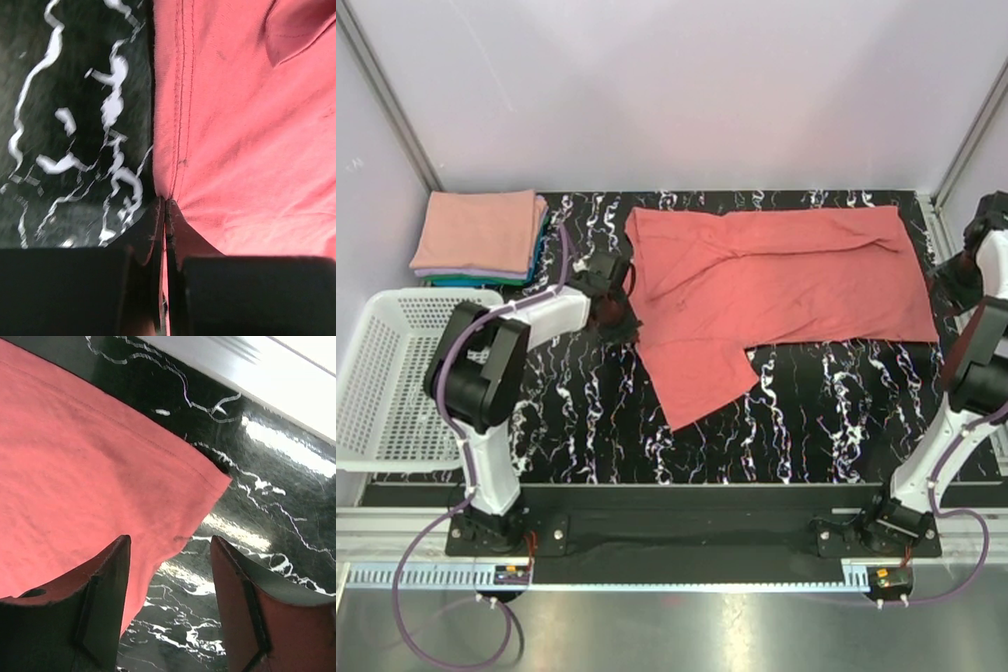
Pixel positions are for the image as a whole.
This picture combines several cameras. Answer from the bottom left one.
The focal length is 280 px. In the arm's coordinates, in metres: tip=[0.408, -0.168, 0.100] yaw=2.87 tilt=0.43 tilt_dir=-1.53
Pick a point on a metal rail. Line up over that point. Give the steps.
Metal rail: at (309, 385)
Where the gripper would land: (185, 482)
Gap right in the image: about 0.083 m
Gap up in the image: about 0.075 m
Image right, in the arm's axes = (cos(yaw), sin(yaw)) = (cos(2.87), sin(2.87)) = (-0.963, 0.268)
Image up, in the arm's axes = (-sin(yaw), cos(yaw)) = (-0.268, -0.963)
Move = gap right * image right + gap up * image up = 0.083 * (-0.963, 0.268) + 0.075 * (-0.268, -0.963) = (-0.100, -0.050) m
Target = tip + move = (0.408, -0.168) + (-0.100, -0.050) = (0.308, -0.218) m
Distance to move = sqrt((-0.100)^2 + (-0.050)^2) = 0.112 m
Lined up before moving (within 0.02 m)? 0.112 >= 0.02, so no
